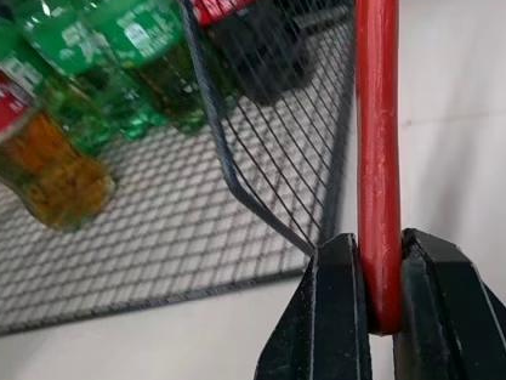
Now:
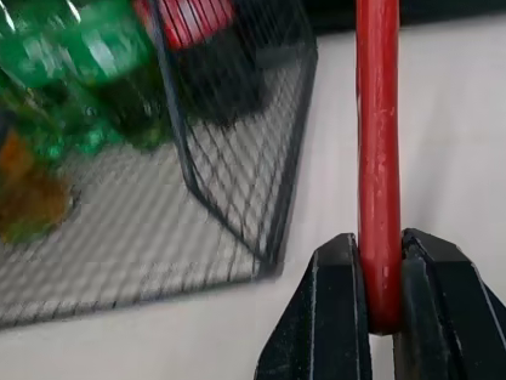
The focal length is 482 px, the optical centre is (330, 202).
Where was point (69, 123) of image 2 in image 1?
[113, 108]
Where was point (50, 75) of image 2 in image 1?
[89, 60]
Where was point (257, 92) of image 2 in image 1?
[299, 66]
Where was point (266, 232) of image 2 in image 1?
[317, 221]
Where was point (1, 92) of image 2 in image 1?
[45, 81]
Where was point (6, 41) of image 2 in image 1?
[43, 29]
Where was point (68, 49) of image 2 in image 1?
[103, 32]
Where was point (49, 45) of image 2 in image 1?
[84, 29]
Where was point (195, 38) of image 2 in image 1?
[229, 10]
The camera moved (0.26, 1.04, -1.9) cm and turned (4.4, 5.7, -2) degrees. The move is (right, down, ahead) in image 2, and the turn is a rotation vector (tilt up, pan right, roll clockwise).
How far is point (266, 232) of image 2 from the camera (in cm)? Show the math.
In image 1: (317, 221)
Lens distortion: small
With the camera's turn undone = (317, 221) rotated by (-4.4, -5.7, 2) degrees = (267, 257)
Shift in y = 257 - 232 = 25 px
Pixels from centre = 257 - 202 = 55 px
Depth = (focal length * move down - pixels from centre * move ahead) / shift = (482 * 1.04 - 55 * (-1.9)) / 25 = (501.28 - (-104.5)) / 25 = 605.78 / 25 = 24.2 cm
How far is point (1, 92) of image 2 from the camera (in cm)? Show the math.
In image 1: (45, 81)
Lens distortion: too large to triangulate
Depth by eye ≈ 35.4 cm
